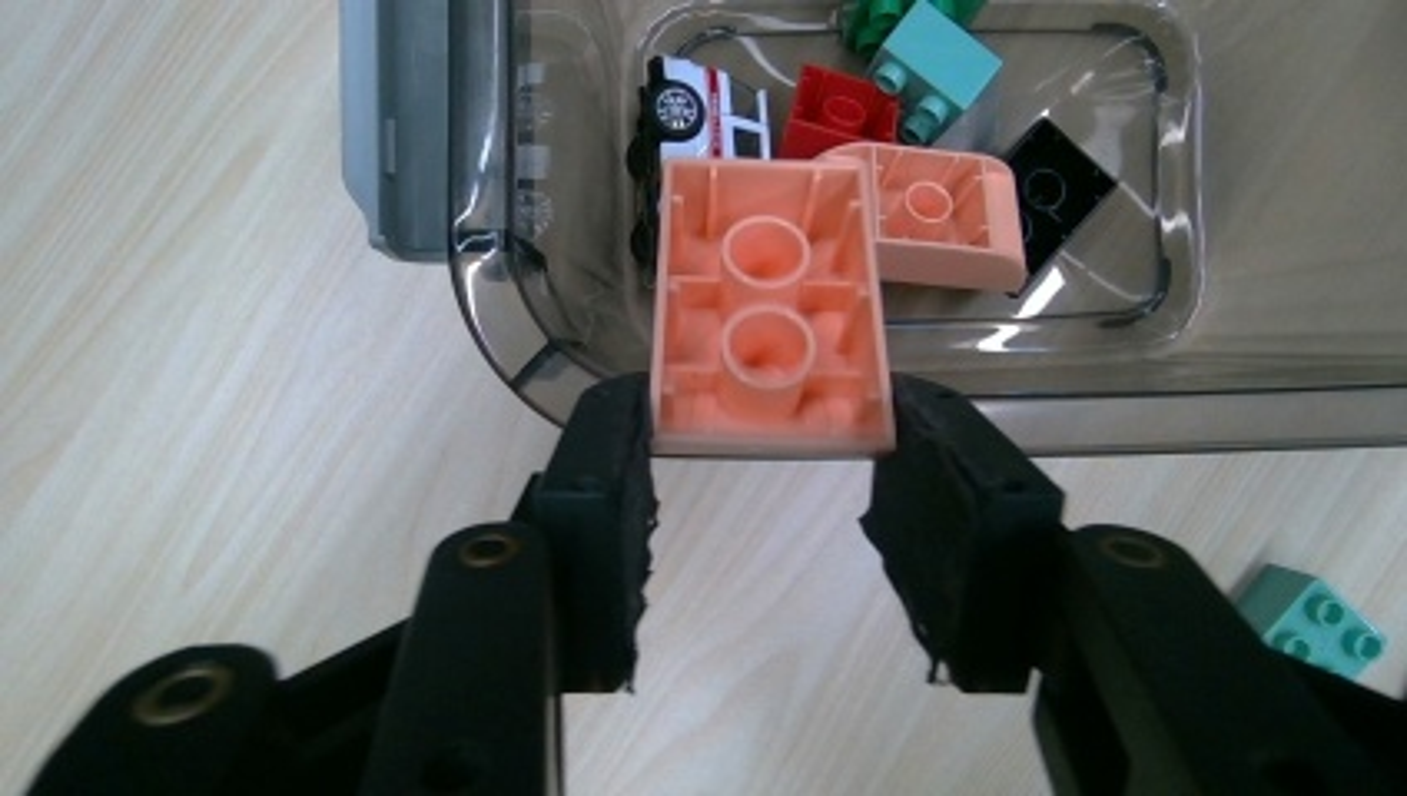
width across the salmon-pink plastic building block near column 768, row 373: 3.2 centimeters
farther of the salmon-pink plastic building block near column 768, row 373 and the teal brick near column 1295, row 611: the teal brick
